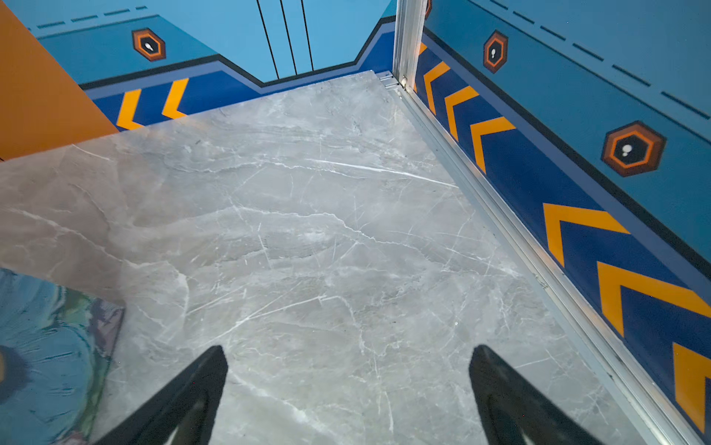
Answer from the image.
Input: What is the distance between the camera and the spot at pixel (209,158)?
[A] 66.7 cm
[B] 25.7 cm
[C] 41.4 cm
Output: C
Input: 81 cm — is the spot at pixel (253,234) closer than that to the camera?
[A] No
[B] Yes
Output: B
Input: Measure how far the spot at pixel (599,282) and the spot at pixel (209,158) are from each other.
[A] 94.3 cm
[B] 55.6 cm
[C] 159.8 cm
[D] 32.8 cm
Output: B
